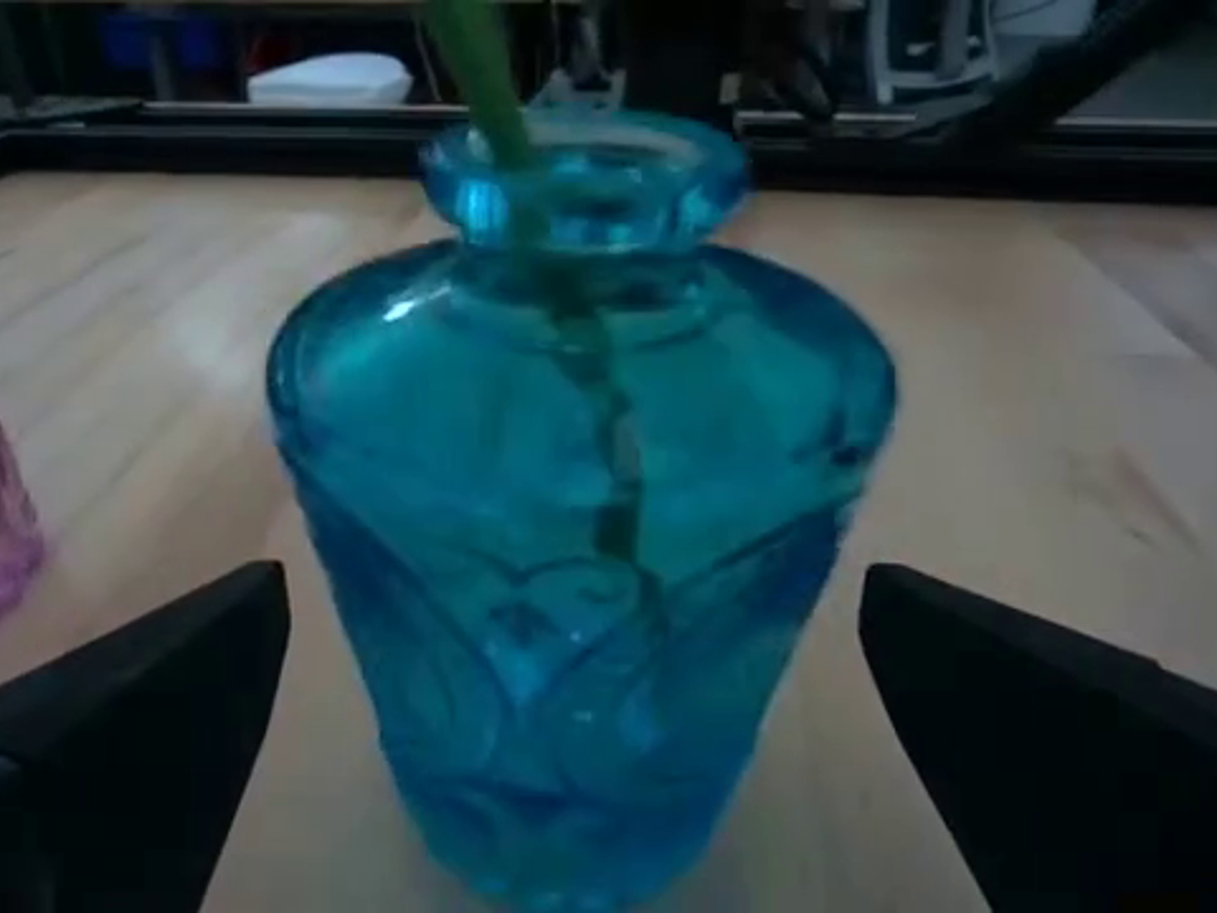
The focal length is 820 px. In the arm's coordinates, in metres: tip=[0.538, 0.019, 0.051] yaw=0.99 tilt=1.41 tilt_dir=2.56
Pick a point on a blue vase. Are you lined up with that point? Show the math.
Blue vase: at (574, 511)
Spot straight below the gripper: (581, 812)
Gap right in the picture ~ -0.005 m
Gap up in the picture ~ -0.026 m, ignoring height (the point only appears above the landing spot because of the viewpoint)
Picture right, in the arm's axes = (cos(yaw), sin(yaw)) = (cos(0.99), sin(0.99)) = (0.549, 0.836)
Picture up, in the arm's axes = (-sin(yaw), cos(yaw)) = (-0.836, 0.549)
Move = gap right * picture right + gap up * picture up = -0.005 * (0.549, 0.836) + (-0.026) * (-0.836, 0.549) = (0.019, -0.018) m
Goal = tip + move = (0.538, 0.019) + (0.019, -0.018) = (0.557, 0.001) m
Length of the move = sqrt(0.019**2 + (-0.018)**2) = 0.026 m
Lined up (within 0.02 m)? 0.026 >= 0.02, so no
